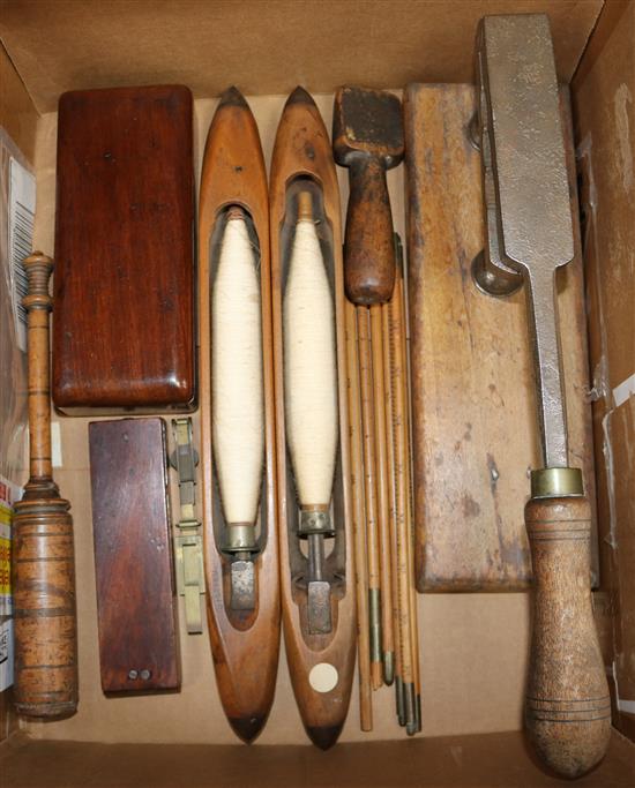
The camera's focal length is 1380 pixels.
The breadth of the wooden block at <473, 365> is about 10 cm.
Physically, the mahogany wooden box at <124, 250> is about 19 cm in length.
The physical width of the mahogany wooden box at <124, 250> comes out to 8 cm.
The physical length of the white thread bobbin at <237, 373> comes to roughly 19 cm.
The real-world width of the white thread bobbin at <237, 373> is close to 3 cm.
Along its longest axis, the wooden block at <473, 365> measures 30 cm.
